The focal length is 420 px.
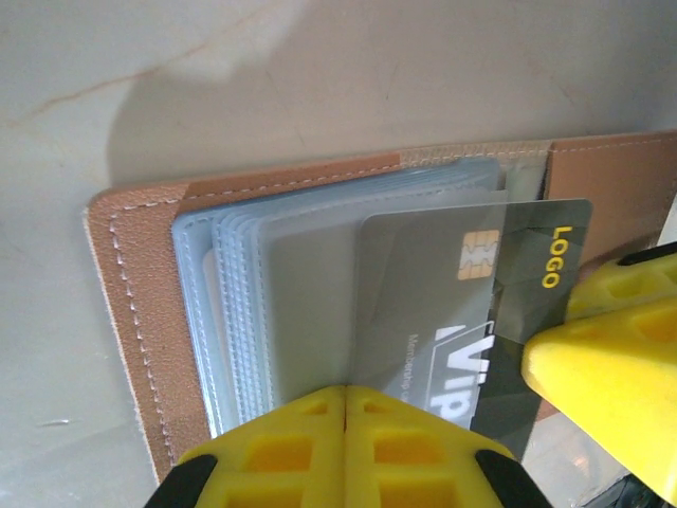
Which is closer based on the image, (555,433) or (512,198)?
(512,198)

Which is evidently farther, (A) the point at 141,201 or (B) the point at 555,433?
(B) the point at 555,433

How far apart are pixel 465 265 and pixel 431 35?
0.155ft

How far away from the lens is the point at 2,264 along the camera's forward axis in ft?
0.207

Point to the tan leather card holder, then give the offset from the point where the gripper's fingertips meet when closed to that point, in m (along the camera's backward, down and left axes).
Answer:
[127, 318], offset (0.022, -0.024, 0.038)

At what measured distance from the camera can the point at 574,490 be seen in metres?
0.256

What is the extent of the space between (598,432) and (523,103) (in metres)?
0.079

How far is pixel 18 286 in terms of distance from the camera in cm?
6.5

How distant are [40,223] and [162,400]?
0.129 ft

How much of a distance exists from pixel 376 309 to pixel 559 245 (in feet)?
0.159

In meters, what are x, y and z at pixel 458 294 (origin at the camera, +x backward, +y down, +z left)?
(-0.092, 0.009, -0.026)

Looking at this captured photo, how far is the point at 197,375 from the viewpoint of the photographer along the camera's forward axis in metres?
0.081

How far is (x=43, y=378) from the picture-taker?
0.073 meters

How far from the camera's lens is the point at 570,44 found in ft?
0.330

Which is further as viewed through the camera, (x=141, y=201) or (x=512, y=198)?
(x=512, y=198)

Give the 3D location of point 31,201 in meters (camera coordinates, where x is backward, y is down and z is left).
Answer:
(-0.062, -0.008, 0.046)

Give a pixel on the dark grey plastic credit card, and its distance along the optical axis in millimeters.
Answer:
(444, 307), 92 millimeters

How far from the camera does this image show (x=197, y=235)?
6.8 cm

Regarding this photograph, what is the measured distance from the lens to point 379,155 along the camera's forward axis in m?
0.086
